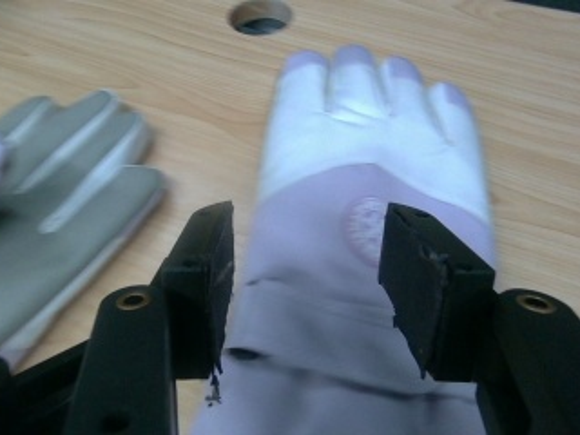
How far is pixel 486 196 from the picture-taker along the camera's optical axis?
178 mm

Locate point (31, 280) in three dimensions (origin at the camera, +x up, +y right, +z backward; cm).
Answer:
(-2.7, -10.9, -16.0)

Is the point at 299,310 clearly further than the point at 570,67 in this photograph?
No

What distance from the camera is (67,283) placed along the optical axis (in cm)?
16.5

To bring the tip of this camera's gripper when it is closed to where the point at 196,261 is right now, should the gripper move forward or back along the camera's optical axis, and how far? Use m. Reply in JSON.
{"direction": "back", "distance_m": 0.038}

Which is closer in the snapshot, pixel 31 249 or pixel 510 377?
pixel 510 377

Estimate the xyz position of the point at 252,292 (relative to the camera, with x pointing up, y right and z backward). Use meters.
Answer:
(-0.029, -0.014, -0.149)

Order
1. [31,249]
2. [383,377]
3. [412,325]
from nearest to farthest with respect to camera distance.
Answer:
[412,325] → [383,377] → [31,249]

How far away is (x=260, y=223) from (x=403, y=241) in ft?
0.283

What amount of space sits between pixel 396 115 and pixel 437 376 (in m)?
0.142

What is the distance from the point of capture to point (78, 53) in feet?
0.916

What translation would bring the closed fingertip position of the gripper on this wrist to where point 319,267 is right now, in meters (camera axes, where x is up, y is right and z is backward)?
(-0.010, 0.008, -0.036)

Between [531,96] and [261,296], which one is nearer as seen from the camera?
[261,296]

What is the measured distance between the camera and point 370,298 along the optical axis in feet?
0.473

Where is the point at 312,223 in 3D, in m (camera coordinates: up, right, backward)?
(-0.003, 0.009, -0.159)

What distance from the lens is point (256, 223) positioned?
0.172 meters

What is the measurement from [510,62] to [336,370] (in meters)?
0.243

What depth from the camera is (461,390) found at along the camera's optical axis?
0.432 feet

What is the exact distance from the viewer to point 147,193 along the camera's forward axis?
0.192 meters

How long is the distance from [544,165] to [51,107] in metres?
0.283

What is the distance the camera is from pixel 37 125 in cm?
21.3

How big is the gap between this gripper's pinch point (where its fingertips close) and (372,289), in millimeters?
47

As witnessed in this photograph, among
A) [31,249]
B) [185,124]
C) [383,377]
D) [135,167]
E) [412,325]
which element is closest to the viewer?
[412,325]

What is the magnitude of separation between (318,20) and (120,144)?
178 millimetres

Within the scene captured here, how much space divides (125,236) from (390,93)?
0.151 meters

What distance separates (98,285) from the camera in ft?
0.606

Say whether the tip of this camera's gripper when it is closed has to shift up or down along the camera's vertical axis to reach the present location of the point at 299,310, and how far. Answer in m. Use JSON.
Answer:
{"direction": "down", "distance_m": 0.025}
